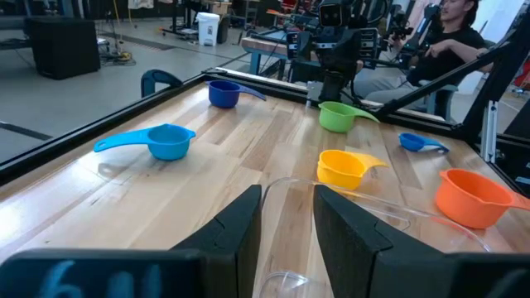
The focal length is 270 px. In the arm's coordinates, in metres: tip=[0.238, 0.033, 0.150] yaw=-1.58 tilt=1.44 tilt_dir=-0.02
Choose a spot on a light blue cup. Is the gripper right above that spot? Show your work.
Light blue cup: at (166, 137)
Spot straight below the gripper: below the image
Offset right in the image ≈ -0.155 m
Offset up in the image ≈ 0.300 m
Image right, in the arm's axes = (cos(yaw), sin(yaw)) = (cos(-1.58), sin(-1.58)) = (-0.009, -1.000)
Image up, in the arm's axes = (-sin(yaw), cos(yaw)) = (1.000, -0.009)
Move = offset right · image right + offset up · image up = -0.155 · (-0.009, -1.000) + 0.300 · (1.000, -0.009) = (0.301, 0.152) m
Target = tip + move = (0.238, 0.033) + (0.301, 0.152) = (0.539, 0.185) m
Distance to move = √(0.301² + 0.152²) = 0.337 m
Lined up (within 0.02 m)? 0.337 ≥ 0.02, so no
